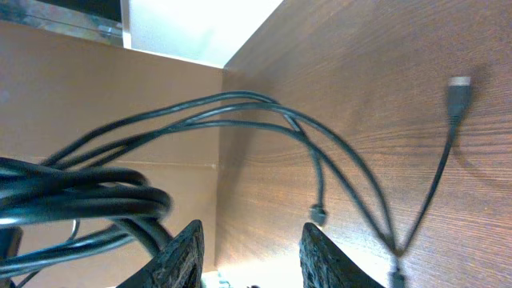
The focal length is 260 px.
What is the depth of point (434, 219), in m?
0.295
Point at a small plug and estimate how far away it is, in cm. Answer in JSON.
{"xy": [459, 86], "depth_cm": 28.0}
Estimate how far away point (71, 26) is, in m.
1.552
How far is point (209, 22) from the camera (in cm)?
78.0
